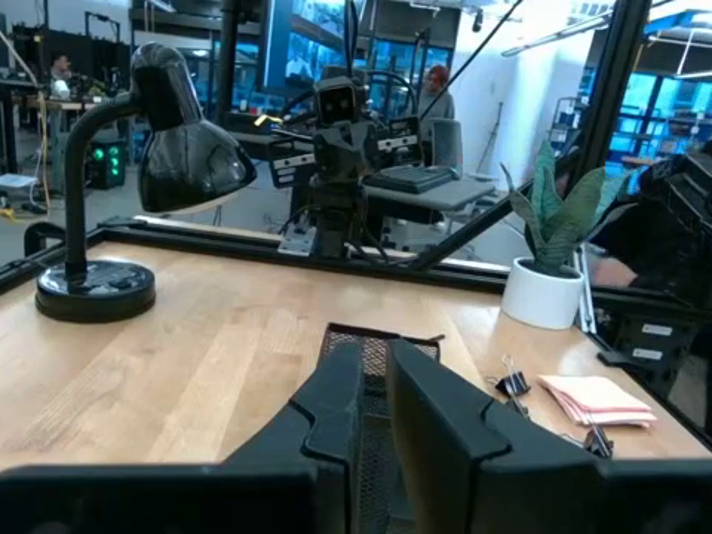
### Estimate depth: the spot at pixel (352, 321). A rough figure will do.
24 inches.

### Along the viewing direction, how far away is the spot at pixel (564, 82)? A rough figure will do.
160 inches.

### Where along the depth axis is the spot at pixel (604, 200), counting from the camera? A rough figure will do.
24 inches.

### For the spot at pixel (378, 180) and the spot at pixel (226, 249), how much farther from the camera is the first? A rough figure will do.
19 inches.

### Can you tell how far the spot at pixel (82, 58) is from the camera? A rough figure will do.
162 inches.

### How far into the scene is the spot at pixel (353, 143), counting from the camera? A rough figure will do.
21 inches.

